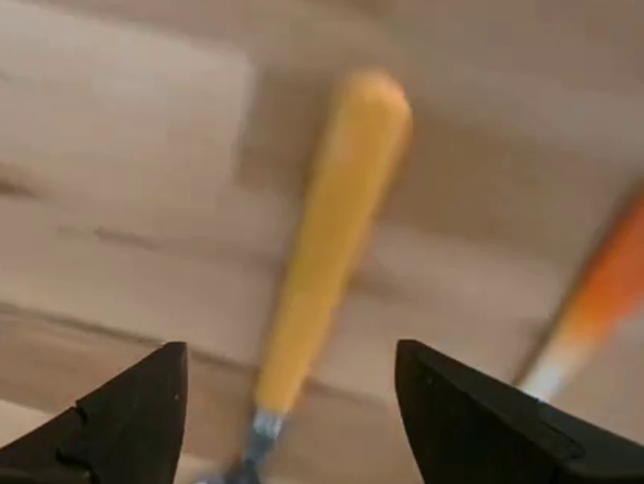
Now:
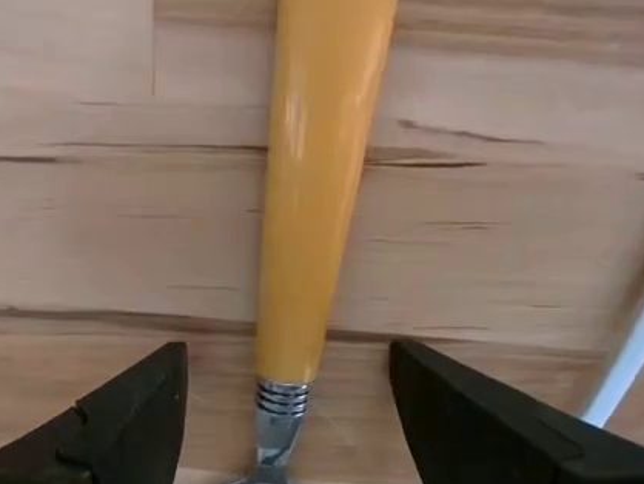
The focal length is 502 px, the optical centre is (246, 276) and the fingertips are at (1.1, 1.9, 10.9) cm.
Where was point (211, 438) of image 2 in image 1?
[210, 437]
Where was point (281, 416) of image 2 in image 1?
[263, 431]
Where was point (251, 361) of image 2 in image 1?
[250, 392]
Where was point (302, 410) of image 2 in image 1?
[279, 430]
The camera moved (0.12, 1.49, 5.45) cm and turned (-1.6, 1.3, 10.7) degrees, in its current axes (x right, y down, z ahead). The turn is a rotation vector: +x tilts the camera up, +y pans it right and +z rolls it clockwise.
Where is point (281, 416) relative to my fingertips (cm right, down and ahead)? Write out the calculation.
Same point in image 1: (263, 431)
Lens distortion: small
Without the rotation = (263, 431) rotated by (1.6, -1.3, -10.7) degrees = (278, 411)
Disparity in y = 411 − 416 = -5 px, too small to triangulate
Depth by eye ≈ 11.1 cm
Right of the camera = (x − centre x) × depth / focal length = (281 − 246) × 11.1 / 502 = 0.8 cm
Down from the camera = (y − centre y) × depth / focal length = (416 − 276) × 11.1 / 502 = 3.1 cm
Offset = (right, down, depth) − fingertips = (0.8, 3.1, 11.1) − (1.1, 1.9, 10.9) = (-0.3, 1.2, 0.2) cm
Between the fingers? maybe
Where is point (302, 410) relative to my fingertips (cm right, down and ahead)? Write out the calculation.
Same point in image 1: (279, 430)
Lens distortion: small
Without the rotation = (279, 430) rotated by (1.6, -1.3, -10.7) degrees = (294, 407)
Disparity in x = 294 − 302 = -8 px, too small to triangulate
Depth by eye ≈ 11.2 cm
Right of the camera = (x − centre x) × depth / focal length = (302 − 246) × 11.2 / 502 = 1.2 cm
Down from the camera = (y − centre y) × depth / focal length = (410 − 276) × 11.2 / 502 = 3.0 cm
Offset = (right, down, depth) − fingertips = (1.2, 3.0, 11.2) − (1.1, 1.9, 10.9) = (0.1, 1.1, 0.3) cm
Between the fingers? maybe
